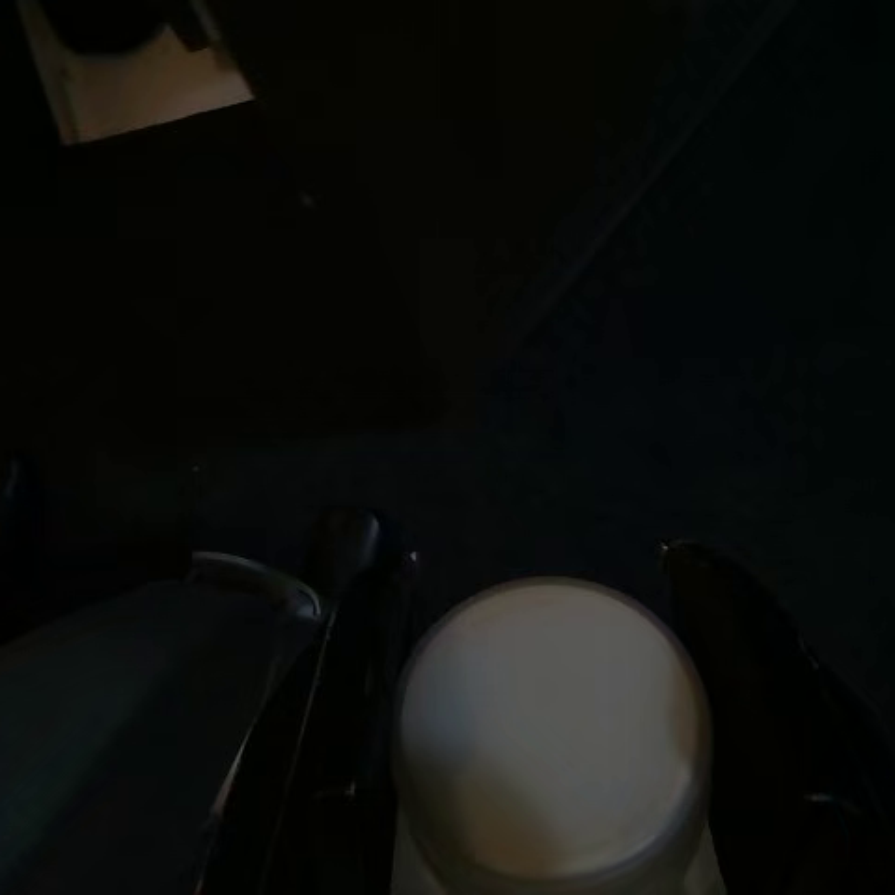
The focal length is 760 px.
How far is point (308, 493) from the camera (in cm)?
63.0
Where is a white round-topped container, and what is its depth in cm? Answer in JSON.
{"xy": [552, 746], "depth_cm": 7.6}
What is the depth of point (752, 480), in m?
0.605
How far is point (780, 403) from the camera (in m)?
0.618
